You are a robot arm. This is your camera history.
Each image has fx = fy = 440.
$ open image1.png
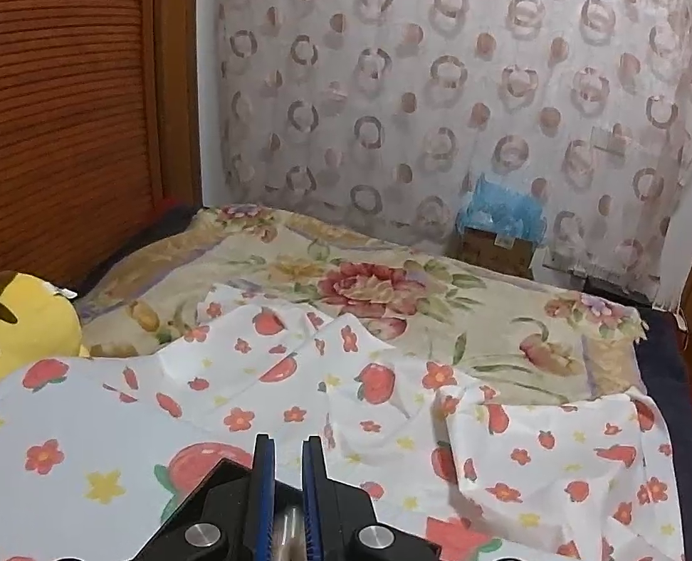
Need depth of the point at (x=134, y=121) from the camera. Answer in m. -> 1.049 m.
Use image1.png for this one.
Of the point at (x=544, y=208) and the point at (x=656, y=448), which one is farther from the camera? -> The point at (x=544, y=208).
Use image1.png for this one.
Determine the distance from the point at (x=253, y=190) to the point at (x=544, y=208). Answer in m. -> 1.432 m.
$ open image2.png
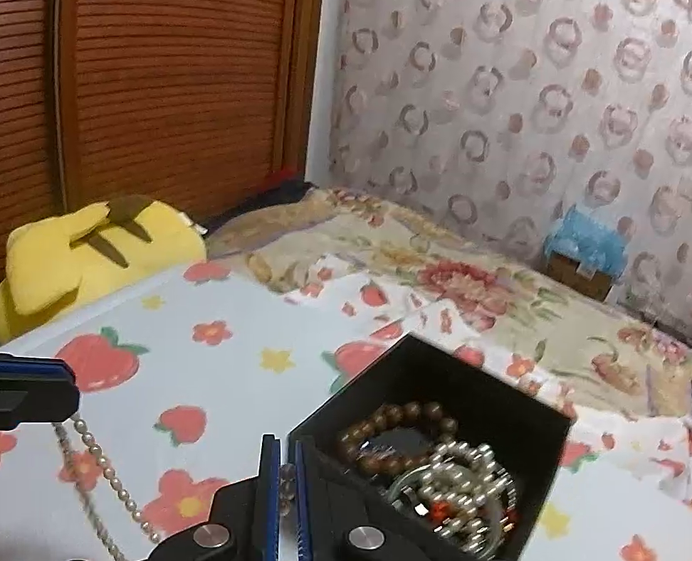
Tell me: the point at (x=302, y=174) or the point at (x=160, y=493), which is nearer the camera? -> The point at (x=160, y=493).
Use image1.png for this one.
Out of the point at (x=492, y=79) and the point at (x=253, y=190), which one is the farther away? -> The point at (x=253, y=190).
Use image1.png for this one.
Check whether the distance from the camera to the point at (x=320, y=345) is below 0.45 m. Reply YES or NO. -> NO.
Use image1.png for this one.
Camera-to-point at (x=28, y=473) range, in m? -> 0.239 m.
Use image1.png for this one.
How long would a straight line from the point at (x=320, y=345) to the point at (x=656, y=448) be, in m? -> 0.683 m.
